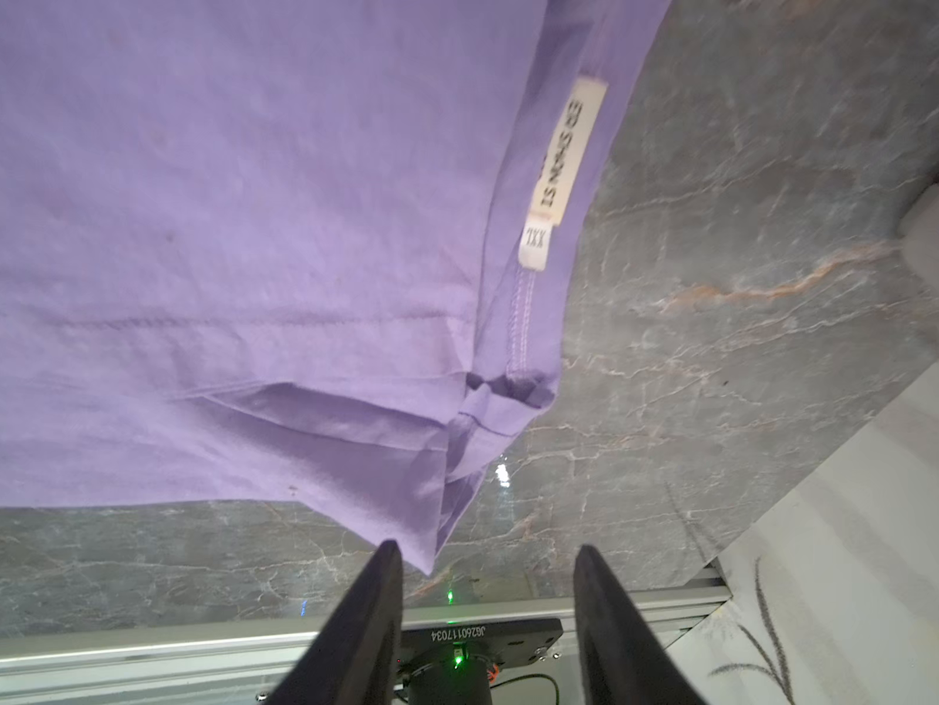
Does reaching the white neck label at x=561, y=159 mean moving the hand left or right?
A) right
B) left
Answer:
A
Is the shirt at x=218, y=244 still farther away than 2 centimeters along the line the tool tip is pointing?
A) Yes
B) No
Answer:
A
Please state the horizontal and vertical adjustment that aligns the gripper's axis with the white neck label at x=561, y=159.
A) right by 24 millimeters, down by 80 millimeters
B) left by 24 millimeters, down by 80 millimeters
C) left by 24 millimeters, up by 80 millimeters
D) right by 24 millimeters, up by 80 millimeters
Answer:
D
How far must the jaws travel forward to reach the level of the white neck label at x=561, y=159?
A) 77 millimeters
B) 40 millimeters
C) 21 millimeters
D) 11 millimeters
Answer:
A
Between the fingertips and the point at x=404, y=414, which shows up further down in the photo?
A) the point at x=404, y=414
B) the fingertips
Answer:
B
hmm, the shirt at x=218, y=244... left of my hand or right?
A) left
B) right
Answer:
A
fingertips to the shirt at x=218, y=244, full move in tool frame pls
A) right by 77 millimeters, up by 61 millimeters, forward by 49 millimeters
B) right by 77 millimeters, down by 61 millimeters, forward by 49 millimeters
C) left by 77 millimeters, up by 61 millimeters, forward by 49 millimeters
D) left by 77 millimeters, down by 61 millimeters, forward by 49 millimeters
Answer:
C
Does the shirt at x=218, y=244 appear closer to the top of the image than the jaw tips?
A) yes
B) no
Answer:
A
